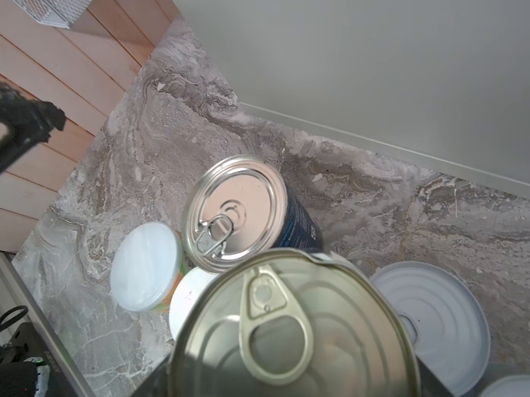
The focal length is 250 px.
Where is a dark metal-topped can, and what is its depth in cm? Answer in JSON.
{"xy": [292, 363], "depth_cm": 7.4}
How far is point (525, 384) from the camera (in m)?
0.13
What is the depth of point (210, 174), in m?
0.20
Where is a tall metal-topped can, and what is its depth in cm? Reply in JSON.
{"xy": [247, 215], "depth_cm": 18.0}
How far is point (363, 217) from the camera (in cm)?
25.7
